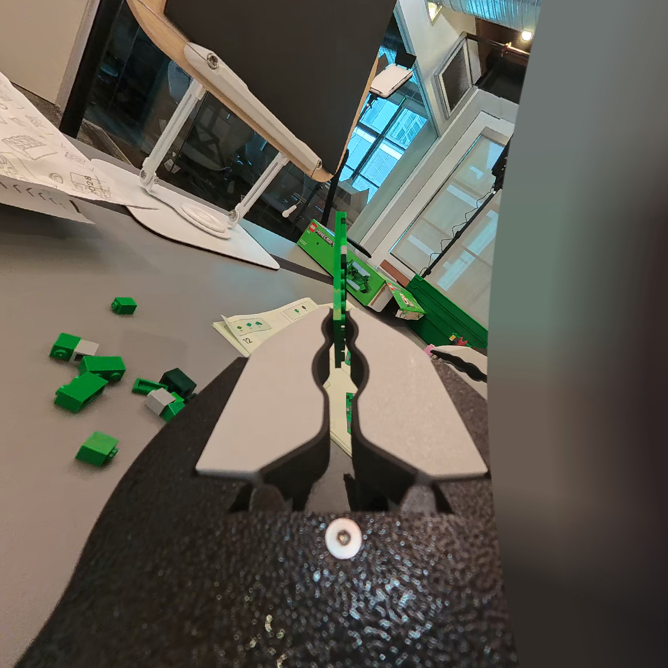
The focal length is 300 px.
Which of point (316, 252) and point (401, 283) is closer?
point (316, 252)

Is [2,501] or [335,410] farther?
[335,410]

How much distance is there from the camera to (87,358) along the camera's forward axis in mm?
147

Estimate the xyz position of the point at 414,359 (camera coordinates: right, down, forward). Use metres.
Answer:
(0.026, 0.008, 0.095)

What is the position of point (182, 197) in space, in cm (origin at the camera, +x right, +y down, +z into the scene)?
(-22.8, -20.5, 45.2)

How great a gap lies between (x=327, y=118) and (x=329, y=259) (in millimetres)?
321

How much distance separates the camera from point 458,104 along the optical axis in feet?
12.610

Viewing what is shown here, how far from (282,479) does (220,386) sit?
3.3 cm

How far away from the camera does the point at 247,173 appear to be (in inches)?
133.00

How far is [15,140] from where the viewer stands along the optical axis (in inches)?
7.45

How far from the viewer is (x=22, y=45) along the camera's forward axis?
2.317 metres

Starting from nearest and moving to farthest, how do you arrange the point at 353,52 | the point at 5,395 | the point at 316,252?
the point at 5,395 → the point at 353,52 → the point at 316,252

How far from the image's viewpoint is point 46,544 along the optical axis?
0.318 ft

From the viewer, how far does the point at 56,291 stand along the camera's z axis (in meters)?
0.178

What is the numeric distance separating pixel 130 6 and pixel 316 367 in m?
0.353

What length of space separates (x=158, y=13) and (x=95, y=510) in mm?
366

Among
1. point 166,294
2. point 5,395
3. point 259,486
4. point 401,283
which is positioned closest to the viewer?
point 259,486

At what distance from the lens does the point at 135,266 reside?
0.811 feet

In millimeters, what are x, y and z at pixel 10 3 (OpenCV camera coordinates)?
(-2320, -2372, 2170)

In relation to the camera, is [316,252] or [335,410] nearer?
[335,410]

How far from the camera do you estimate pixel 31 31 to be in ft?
7.546

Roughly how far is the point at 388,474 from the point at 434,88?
460.2 cm

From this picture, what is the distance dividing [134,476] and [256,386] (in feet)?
0.108
